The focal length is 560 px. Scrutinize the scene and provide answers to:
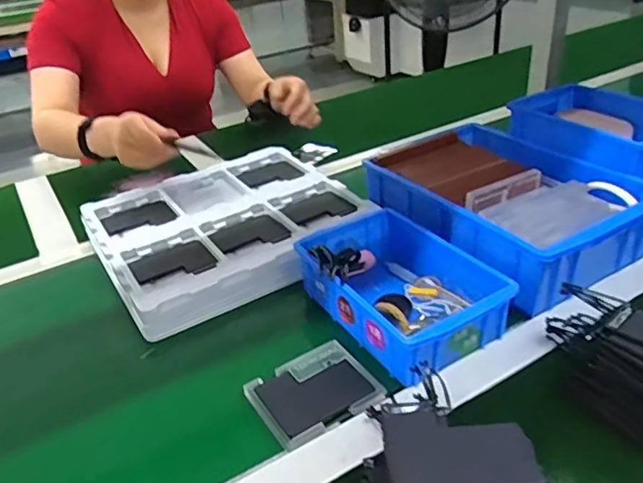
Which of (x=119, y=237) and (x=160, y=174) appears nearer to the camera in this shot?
(x=119, y=237)

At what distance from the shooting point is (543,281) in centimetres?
56.9

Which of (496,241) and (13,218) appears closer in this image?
(496,241)

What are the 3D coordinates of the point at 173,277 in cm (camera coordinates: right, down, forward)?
(-16.5, 4.0, 62.0)

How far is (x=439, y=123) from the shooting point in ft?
3.563

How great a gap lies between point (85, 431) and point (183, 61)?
2.534 ft

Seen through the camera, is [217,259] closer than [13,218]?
Yes

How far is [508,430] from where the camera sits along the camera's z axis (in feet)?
1.265

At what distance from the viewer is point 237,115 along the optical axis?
51.31 inches

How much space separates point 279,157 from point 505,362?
472mm

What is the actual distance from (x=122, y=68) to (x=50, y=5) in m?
0.164

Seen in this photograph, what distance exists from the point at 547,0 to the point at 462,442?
0.937 metres

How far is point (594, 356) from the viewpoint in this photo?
18.38 inches

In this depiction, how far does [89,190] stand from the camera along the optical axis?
2.973 feet

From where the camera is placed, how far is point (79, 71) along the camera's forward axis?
1.001 m

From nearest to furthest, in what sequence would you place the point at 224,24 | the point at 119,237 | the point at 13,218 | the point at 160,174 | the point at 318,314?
the point at 318,314
the point at 119,237
the point at 13,218
the point at 160,174
the point at 224,24

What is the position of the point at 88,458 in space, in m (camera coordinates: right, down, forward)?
(-0.228, 0.212, 0.548)

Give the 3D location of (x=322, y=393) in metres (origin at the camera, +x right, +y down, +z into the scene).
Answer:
(0.001, 0.135, 0.507)

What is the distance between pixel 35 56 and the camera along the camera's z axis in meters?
0.958

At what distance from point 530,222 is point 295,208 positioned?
0.925 ft

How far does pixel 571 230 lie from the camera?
0.591m

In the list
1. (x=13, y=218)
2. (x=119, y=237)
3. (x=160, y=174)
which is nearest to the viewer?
(x=119, y=237)

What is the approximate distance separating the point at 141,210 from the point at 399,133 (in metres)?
0.556
